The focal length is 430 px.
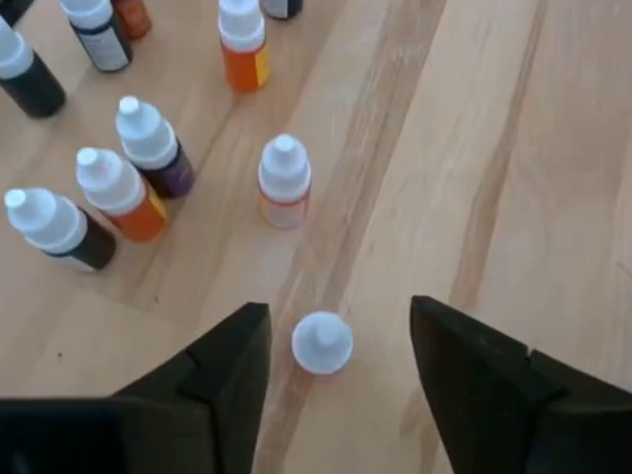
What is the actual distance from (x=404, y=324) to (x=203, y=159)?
10.3 centimetres

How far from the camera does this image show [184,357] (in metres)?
0.071

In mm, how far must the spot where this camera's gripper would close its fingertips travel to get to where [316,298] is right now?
50

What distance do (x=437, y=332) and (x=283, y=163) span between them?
69 mm

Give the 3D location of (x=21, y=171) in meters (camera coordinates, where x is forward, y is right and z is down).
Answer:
(0.168, -0.120, -0.027)

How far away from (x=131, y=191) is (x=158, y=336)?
53 mm

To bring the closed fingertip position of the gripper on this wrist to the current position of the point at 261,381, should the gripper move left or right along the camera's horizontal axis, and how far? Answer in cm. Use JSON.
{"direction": "left", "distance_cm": 1.8}

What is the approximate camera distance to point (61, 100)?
17.7 cm

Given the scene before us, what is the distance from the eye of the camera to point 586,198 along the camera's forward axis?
0.589ft

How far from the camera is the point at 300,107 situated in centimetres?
18.6

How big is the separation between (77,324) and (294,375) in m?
0.081

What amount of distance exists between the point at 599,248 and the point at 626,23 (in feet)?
0.399

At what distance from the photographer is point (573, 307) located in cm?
16.4

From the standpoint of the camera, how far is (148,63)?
18.9 centimetres

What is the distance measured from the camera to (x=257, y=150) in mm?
178

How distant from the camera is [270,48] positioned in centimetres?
19.6

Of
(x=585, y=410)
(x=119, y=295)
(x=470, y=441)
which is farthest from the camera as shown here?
(x=119, y=295)

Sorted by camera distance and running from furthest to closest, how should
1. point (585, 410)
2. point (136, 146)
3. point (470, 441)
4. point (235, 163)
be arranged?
1. point (235, 163)
2. point (136, 146)
3. point (470, 441)
4. point (585, 410)

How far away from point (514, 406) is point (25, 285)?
164mm

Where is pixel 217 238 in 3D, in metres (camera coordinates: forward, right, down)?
(0.164, -0.038, 0.001)

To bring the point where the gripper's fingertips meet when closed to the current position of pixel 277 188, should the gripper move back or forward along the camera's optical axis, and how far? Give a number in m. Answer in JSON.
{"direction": "forward", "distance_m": 0.029}

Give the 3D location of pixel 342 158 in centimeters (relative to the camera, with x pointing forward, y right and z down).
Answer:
(17.9, 1.1, -3.3)

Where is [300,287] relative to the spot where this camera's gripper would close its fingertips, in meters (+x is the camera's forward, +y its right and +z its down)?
(0.051, -0.012, 0.000)

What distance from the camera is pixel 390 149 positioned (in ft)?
0.595

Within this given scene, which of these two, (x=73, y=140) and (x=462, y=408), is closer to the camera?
(x=462, y=408)

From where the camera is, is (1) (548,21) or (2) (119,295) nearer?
(2) (119,295)

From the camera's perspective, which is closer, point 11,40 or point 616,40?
point 11,40
